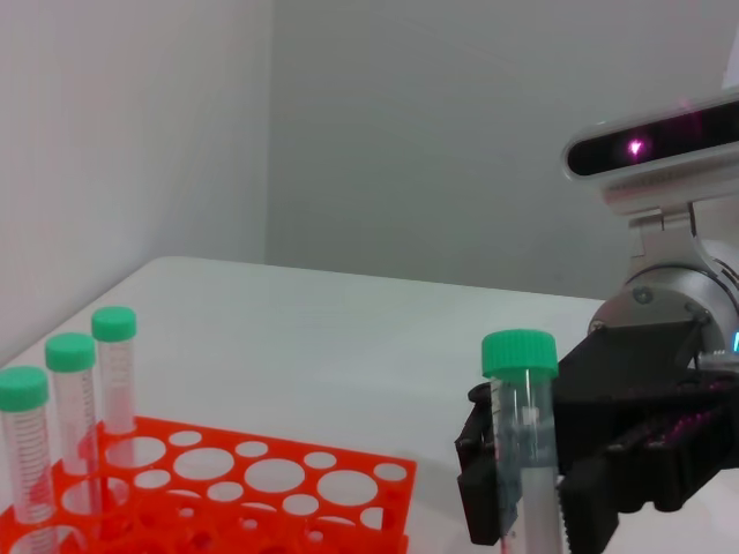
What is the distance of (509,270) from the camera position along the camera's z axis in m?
1.057

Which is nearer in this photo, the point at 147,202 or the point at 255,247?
the point at 147,202

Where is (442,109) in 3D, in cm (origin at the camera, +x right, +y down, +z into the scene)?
(11.5, -24.4, 100.5)

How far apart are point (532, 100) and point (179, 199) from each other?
1.633ft

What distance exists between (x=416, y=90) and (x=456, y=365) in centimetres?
51.8

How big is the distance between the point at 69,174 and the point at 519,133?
2.006 ft

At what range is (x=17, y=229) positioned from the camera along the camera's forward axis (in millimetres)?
585

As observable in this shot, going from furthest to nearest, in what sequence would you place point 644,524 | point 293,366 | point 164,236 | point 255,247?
point 255,247
point 164,236
point 293,366
point 644,524

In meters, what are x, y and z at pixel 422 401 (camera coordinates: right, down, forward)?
(0.048, 0.096, 0.556)

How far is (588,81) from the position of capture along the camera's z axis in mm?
958

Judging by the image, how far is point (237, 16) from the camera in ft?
3.044

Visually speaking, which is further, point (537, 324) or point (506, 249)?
point (506, 249)

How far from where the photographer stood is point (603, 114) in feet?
3.169

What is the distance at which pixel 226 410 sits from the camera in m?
0.526

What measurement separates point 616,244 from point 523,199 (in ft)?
0.479

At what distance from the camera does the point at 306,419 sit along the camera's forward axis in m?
0.523

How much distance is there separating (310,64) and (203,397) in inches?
24.87

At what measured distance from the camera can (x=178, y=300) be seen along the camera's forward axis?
0.709m

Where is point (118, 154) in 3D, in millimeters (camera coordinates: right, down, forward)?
(-243, -126, 707)

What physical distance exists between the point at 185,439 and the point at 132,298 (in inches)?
12.19

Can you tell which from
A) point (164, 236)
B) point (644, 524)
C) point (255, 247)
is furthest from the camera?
point (255, 247)

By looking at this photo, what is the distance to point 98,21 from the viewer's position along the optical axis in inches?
25.67

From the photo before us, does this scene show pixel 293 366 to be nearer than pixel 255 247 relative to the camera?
Yes
